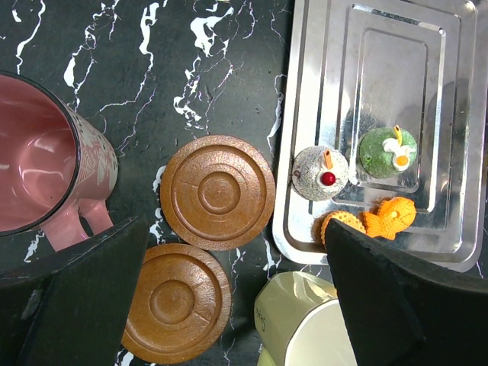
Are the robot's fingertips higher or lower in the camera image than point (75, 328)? higher
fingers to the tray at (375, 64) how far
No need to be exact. around 28 centimetres
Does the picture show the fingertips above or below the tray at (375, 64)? below
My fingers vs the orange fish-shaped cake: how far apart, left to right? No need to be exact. right by 17 centimetres
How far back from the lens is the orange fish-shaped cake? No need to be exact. around 31 centimetres
